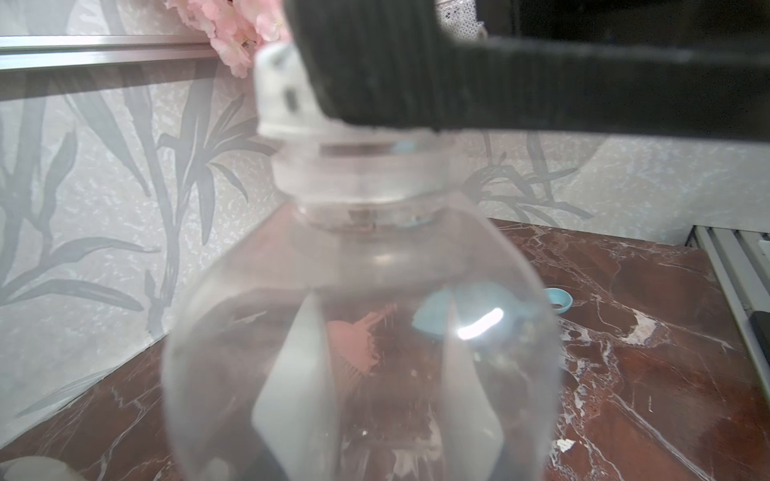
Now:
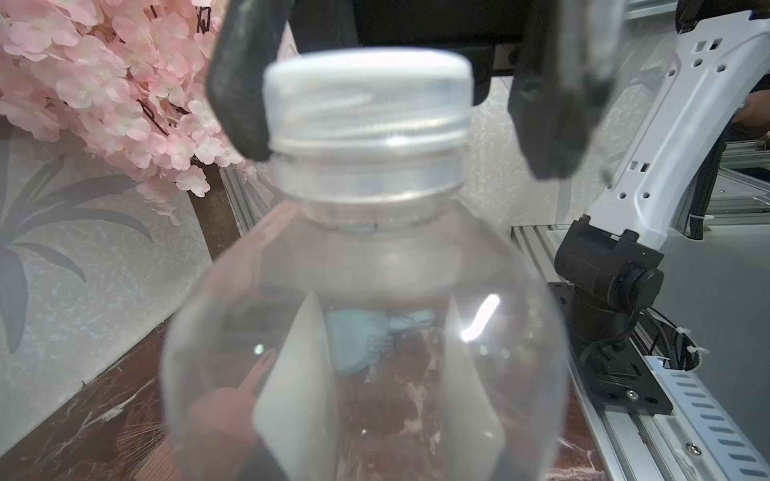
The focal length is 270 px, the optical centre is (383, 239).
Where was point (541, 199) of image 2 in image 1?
[758, 197]
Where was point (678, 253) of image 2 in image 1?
out of view
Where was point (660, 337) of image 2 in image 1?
out of view
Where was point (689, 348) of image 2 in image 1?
out of view
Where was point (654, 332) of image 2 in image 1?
out of view
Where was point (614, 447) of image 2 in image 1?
out of view
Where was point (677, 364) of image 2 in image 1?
out of view
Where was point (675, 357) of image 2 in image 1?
out of view
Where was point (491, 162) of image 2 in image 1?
hidden
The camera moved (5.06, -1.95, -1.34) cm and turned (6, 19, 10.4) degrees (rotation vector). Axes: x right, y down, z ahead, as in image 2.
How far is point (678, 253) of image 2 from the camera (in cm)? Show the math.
Same point in image 1: out of view, so can't triangulate
Depth by eye ≈ 48.4 cm
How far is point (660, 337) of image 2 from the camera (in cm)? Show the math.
Same point in image 1: out of view, so can't triangulate
Depth by eye ≈ 35.5 cm
